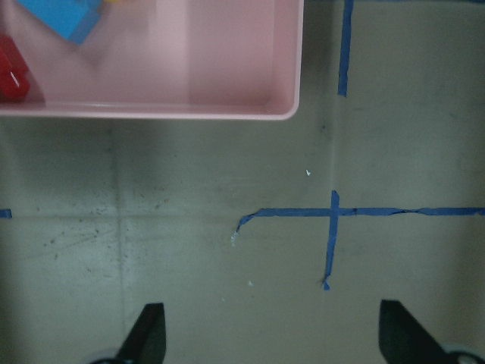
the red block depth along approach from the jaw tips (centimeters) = 20.4
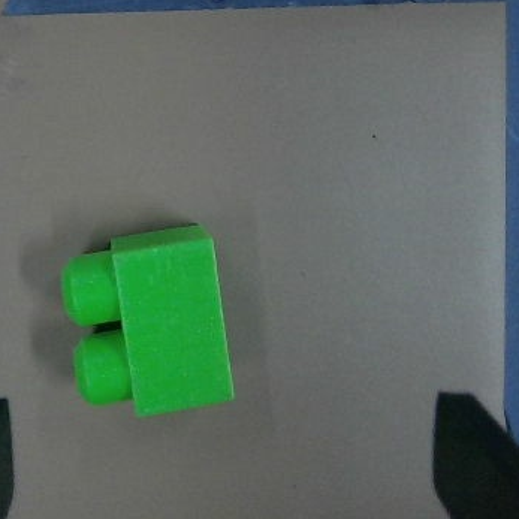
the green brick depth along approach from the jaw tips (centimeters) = 9.3
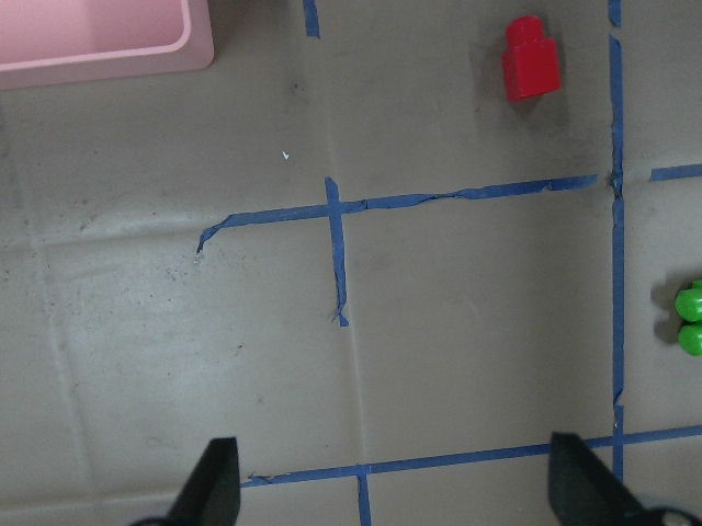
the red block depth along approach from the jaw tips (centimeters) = 23.5
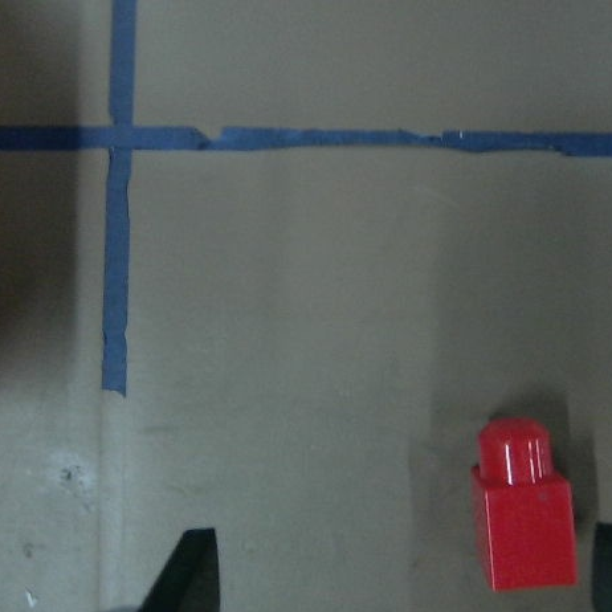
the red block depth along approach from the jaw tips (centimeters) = 5.6
